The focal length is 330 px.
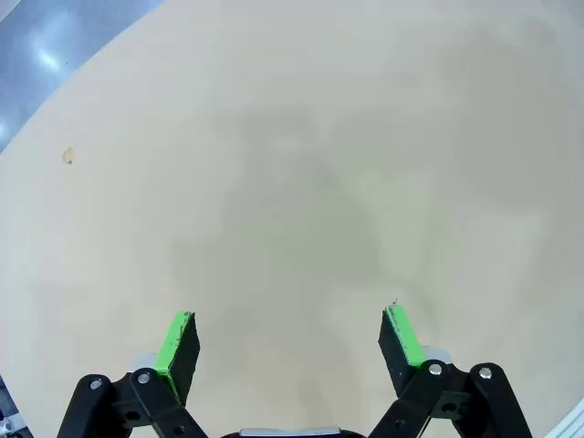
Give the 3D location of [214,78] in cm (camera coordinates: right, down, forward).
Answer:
(-6.7, -12.8, 26.6)

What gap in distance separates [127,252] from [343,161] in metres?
0.19

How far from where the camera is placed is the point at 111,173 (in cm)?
26.5

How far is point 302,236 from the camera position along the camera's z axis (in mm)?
243

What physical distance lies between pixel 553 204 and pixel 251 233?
0.26 meters

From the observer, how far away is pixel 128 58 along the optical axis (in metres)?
0.28

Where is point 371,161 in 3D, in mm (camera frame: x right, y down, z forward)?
(62, -49, 245)

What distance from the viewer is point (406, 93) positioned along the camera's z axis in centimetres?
24.9

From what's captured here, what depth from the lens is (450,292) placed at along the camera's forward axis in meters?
0.23

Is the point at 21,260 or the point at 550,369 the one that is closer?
the point at 550,369

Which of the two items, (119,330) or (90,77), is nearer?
(119,330)

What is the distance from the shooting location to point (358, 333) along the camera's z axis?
0.756 feet

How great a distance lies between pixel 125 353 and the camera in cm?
24.5

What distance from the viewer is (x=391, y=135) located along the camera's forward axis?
0.25 meters

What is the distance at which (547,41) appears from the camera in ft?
0.79

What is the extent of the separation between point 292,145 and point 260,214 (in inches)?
2.34

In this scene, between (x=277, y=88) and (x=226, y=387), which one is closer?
(x=226, y=387)

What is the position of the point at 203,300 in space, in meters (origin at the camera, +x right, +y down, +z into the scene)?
(-0.067, 0.059, 0.244)

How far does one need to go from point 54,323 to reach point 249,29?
0.34 metres

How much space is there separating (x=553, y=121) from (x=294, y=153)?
0.25 meters

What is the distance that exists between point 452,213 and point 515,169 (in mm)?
76
